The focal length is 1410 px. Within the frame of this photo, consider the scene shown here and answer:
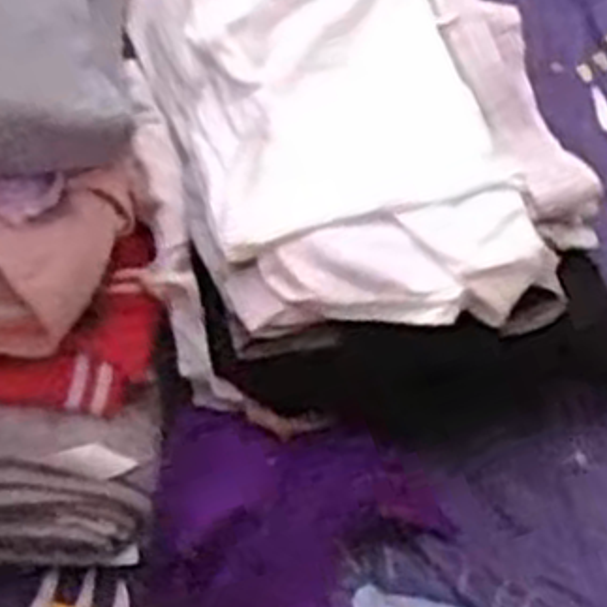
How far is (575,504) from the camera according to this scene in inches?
36.54

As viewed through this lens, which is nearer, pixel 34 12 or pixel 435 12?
pixel 34 12

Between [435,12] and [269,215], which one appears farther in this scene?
[435,12]

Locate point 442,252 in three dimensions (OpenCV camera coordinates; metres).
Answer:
(0.083, -0.030, 0.848)

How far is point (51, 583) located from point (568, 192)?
0.410 meters

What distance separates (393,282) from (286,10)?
0.204m

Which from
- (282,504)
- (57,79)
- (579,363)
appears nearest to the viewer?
(57,79)

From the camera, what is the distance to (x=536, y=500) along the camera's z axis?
92.7 cm

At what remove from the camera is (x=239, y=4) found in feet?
2.952

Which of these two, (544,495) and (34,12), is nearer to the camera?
(34,12)

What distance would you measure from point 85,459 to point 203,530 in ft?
0.296

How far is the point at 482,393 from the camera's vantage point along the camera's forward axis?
97.9 centimetres

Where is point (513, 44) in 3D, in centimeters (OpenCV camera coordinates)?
(14.5, -17.9, 99.4)

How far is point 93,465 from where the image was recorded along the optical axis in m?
0.843

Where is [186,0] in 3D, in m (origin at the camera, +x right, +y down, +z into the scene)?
(-0.075, -0.194, 0.912)

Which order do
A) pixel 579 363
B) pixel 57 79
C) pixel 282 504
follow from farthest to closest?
pixel 579 363 → pixel 282 504 → pixel 57 79

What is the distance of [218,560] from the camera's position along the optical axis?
867 mm

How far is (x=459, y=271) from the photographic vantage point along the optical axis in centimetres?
84.0

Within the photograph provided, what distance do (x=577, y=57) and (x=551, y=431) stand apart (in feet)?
1.285

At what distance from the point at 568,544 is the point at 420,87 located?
0.308 meters

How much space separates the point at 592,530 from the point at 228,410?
249 mm

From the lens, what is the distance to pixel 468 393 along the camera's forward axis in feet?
3.211

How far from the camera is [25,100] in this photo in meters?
0.804
